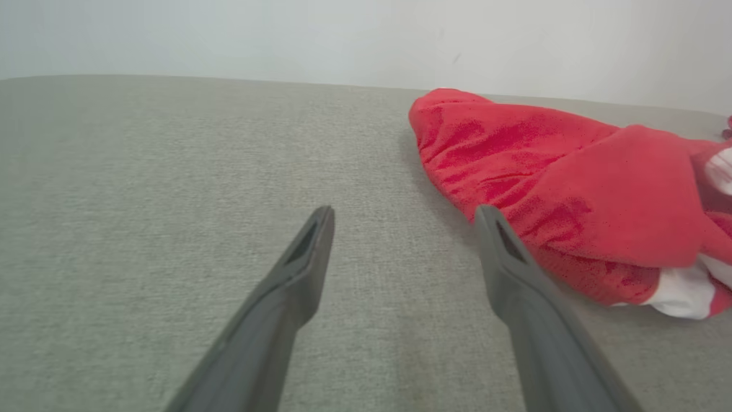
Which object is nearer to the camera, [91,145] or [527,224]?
[527,224]

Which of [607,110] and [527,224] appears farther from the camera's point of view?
[607,110]

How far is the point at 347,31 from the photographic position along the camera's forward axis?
0.527 m

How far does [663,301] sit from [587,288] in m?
0.037

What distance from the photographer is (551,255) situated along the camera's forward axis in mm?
169

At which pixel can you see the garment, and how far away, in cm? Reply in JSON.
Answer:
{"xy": [572, 177], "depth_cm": 16.3}

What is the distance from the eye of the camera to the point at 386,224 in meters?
0.209

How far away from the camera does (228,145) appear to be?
0.265m

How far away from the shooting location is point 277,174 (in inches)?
9.42

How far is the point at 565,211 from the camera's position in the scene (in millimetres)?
161

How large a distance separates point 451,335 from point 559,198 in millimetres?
83

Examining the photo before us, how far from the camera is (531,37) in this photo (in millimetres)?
552

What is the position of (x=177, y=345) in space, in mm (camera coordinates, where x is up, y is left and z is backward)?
(-60, 80, -154)

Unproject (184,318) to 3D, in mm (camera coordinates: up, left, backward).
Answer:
(-50, 81, -163)

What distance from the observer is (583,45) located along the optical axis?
1.849ft

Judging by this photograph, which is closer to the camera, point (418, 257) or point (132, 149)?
point (418, 257)

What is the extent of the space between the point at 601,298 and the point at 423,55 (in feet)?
1.597

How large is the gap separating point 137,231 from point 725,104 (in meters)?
1.012
